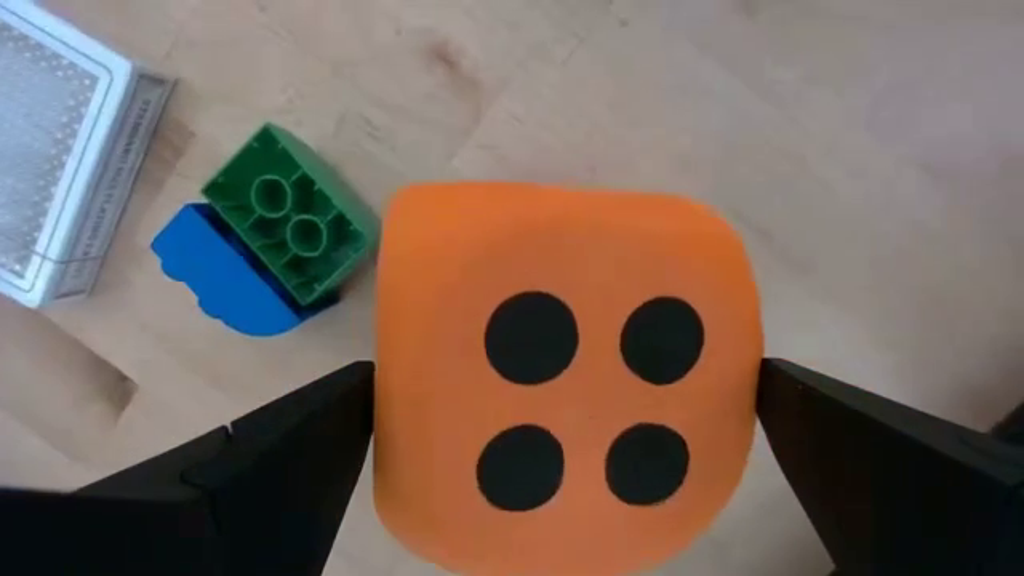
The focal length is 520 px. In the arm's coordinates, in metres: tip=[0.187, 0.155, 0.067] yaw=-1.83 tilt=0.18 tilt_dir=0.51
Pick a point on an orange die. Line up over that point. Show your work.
Orange die: pixel (564, 392)
Going straight down, the gripper lands at: (563, 378)
Offset right in the picture ≈ 0.001 m
Offset up in the picture ≈ 0.007 m (measured parallel to the ground, though from here the point appears below the landing spot)
Picture right, in the arm's axes = (cos(yaw), sin(yaw)) = (cos(-1.83), sin(-1.83)) = (-0.256, -0.967)
Picture up, in the arm's axes = (-sin(yaw), cos(yaw)) = (0.967, -0.256)
Move = offset right × picture right + offset up × picture up = 0.001 × (-0.256, -0.967) + 0.007 × (0.967, -0.256) = (0.007, -0.003) m
New position = tip + move = (0.187, 0.155) + (0.007, -0.003) = (0.194, 0.152) m
Distance to move = √(0.007² + (-0.003)²) = 0.008 m
Already lined up (within 0.02 m)? 0.008 < 0.02, so yes
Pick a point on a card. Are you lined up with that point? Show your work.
Card: pixel (56, 160)
Going straight down, the gripper lands at: (563, 378)
Offset right in the picture ≈ -0.160 m
Offset up in the picture ≈ 0.046 m
Picture right, in the arm's axes = (cos(yaw), sin(yaw)) = (cos(-1.83), sin(-1.83)) = (-0.256, -0.967)
Picture up, in the arm's axes = (-sin(yaw), cos(yaw)) = (0.967, -0.256)
Move = offset right × picture right + offset up × picture up = -0.160 × (-0.256, -0.967) + 0.046 × (0.967, -0.256) = (0.085, 0.143) m
New position = tip + move = (0.187, 0.155) + (0.085, 0.143) = (0.272, 0.298) m
Distance to move = √(0.085² + 0.143²) = 0.166 m
Lined up (within 0.02 m)? 0.166 ≥ 0.02, so no
